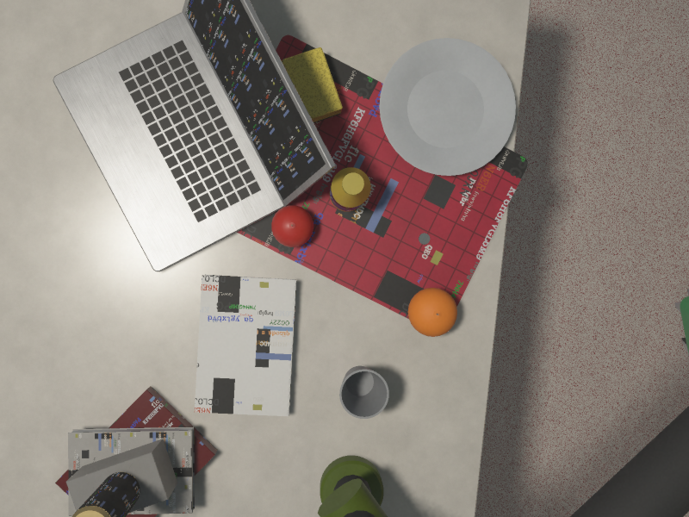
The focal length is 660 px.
Measured from the camera, is the plate at pixel (x=447, y=106) farther than the bottle at pixel (x=350, y=189)? Answer in JSON. -> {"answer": true}
Measured from the camera, is the spot at (x=505, y=143) farther than the spot at (x=628, y=26)? Answer in JSON. -> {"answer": false}
What's the camera depth reading for the sponge at pixel (x=313, y=84) in cm? Answer in JSON. -> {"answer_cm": 101.7}
Quick check: how far is the laptop at pixel (x=195, y=127) from the plate at pixel (x=447, y=106) in cm? Answer in JSON. -> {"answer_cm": 40.0}
